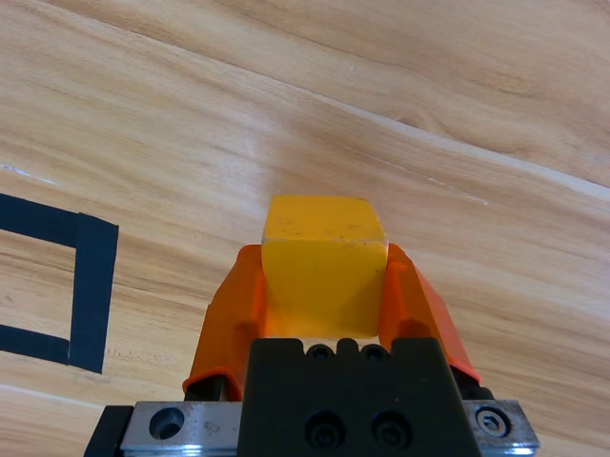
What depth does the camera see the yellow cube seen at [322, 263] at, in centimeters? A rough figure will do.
~12 centimeters
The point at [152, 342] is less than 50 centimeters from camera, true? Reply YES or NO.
YES
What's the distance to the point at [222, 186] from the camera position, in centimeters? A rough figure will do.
~17 centimeters
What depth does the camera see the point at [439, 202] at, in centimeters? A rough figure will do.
~18 centimeters
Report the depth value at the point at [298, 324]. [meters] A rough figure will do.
~0.13 meters
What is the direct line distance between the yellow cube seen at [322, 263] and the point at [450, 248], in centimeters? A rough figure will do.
~9 centimeters
